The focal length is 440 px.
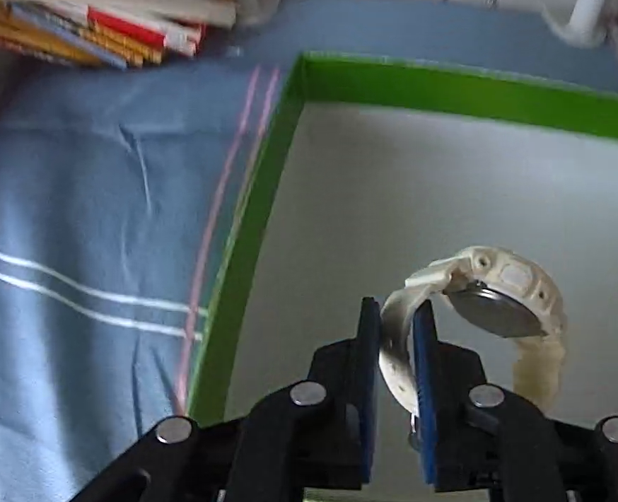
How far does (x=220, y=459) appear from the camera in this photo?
0.072 meters

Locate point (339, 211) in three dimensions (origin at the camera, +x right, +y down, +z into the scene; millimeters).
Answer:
(17, -22, 246)

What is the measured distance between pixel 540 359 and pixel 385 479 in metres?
0.096

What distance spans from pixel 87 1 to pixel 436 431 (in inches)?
13.88

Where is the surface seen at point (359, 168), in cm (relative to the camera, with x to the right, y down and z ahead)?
(3.0, -5.0, 25.8)

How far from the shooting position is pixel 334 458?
0.068 metres

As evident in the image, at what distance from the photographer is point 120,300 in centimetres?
23.2

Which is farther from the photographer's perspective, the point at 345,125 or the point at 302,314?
the point at 345,125

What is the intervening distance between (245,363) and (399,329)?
0.271ft

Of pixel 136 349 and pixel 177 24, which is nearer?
pixel 136 349

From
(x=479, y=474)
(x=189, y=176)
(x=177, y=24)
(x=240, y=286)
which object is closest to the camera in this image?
(x=479, y=474)

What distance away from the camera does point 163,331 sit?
0.221 meters

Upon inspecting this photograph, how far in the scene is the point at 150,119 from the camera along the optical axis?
0.986 ft

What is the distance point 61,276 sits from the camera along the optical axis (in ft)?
0.785

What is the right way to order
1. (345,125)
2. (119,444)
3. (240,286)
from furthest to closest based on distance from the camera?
1. (345,125)
2. (119,444)
3. (240,286)

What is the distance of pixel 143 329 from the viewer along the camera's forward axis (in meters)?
0.223

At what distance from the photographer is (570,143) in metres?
0.229

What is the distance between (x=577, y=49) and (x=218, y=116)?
34.1 cm

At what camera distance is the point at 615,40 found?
325mm

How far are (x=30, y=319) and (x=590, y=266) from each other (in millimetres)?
334

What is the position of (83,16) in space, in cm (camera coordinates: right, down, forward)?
(-20.0, -18.3, 29.0)

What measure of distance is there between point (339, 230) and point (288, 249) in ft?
0.107
